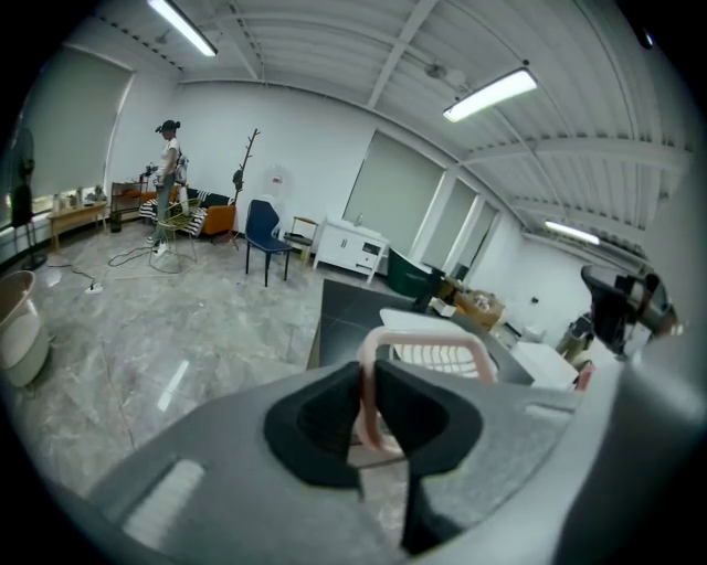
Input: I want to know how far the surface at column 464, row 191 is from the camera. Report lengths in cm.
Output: Somewhere near 294.0 cm.
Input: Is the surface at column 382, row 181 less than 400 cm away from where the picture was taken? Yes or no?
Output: yes
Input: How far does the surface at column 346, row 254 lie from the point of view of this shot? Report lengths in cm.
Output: Maybe 248.5 cm.
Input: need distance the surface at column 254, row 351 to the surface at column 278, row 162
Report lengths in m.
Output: About 2.673 m.
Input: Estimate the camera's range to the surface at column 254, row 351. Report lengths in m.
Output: Close to 0.966 m.
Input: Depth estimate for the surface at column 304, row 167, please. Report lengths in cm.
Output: The depth is 226.8 cm.
